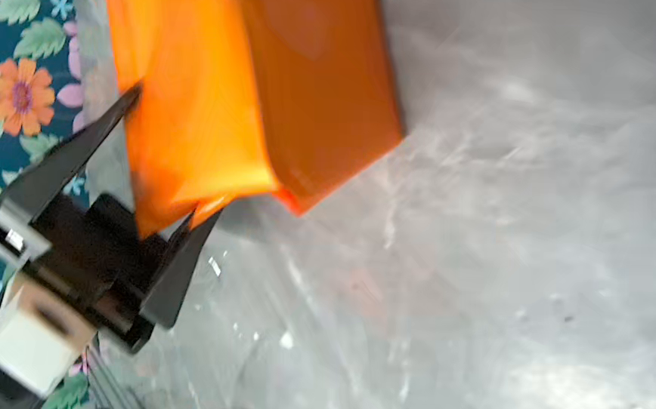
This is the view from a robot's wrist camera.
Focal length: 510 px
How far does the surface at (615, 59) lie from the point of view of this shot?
153 millimetres

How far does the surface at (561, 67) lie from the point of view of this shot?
164 millimetres

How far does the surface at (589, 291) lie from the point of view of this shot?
169 millimetres

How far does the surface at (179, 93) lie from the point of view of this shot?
195 millimetres

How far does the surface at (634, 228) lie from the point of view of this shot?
157 millimetres

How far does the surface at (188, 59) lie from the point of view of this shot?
186 millimetres

